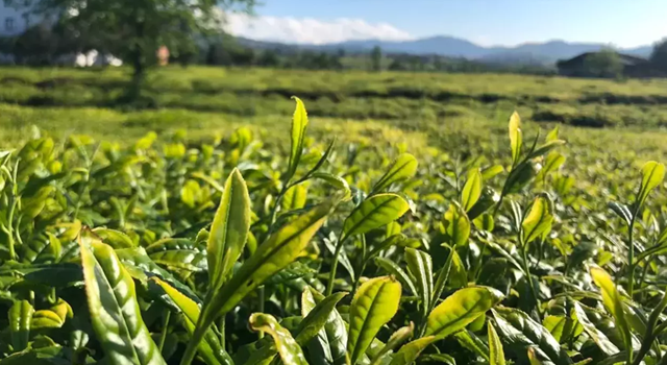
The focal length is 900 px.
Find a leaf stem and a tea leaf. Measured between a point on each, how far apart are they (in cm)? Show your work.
Leaf stem: pixel (631, 256), depth ~ 46.2 cm
Tea leaf: pixel (297, 136), depth ~ 45.9 cm
Difference in the image plane ~ 18.2 cm
Depth difference = 46.2 - 45.9 = 0.3 cm
Straight-line distance = sqrt(difference in the image plane**2 + depth difference**2) = sqrt(18.2**2 + 0.3**2) = 18.2 cm
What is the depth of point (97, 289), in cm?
44.1
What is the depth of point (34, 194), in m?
0.473
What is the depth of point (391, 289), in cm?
44.6
